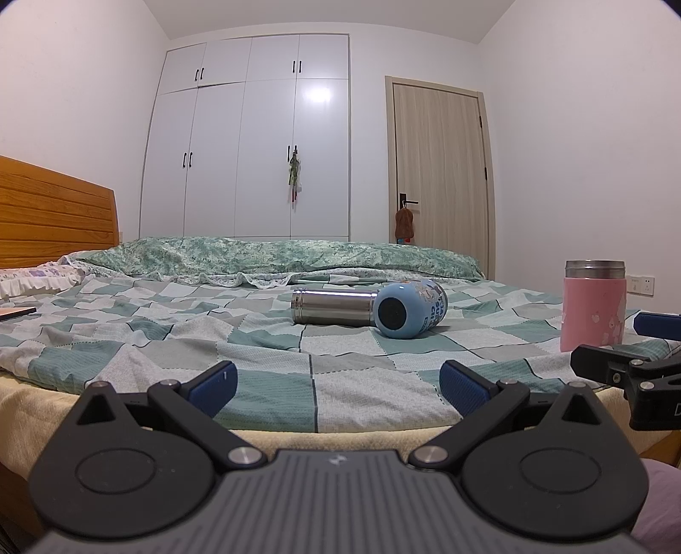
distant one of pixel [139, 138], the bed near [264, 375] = pixel [139, 138]
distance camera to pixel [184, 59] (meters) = 2.14
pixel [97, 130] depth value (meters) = 1.49
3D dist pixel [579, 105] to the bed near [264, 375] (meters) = 2.15
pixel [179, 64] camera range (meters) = 2.14
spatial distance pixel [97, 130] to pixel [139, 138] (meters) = 0.60
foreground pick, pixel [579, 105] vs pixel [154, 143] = pixel [579, 105]
